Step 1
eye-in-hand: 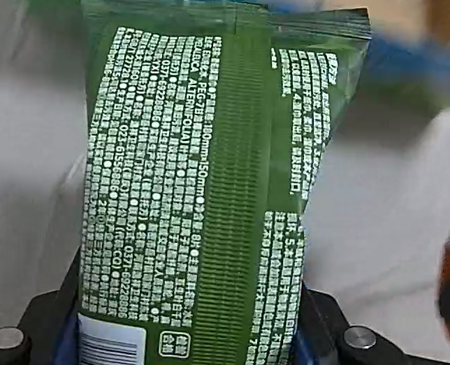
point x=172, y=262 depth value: 8 cm
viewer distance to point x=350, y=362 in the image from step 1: 8 cm
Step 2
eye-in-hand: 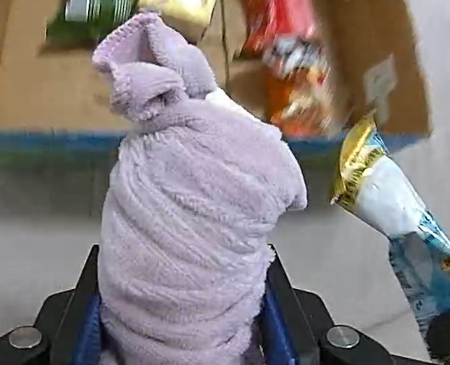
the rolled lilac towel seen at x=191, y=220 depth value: 8 cm
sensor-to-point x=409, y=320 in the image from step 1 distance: 31 cm
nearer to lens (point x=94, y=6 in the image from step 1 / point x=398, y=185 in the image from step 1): point x=94, y=6 in the image from step 1
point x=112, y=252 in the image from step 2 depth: 9 cm
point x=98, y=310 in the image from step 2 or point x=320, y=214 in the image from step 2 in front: point x=98, y=310 in the image from step 2
